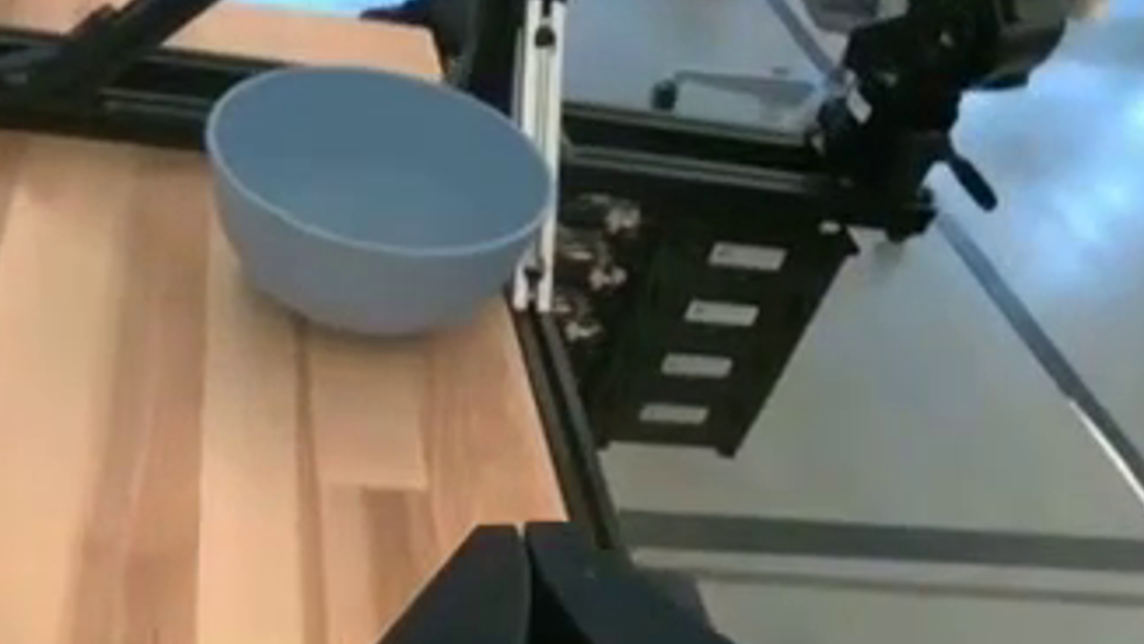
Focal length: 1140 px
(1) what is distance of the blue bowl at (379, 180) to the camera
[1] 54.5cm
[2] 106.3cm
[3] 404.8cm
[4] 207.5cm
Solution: 1
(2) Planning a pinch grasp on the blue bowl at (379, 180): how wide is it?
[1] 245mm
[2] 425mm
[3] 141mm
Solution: 3
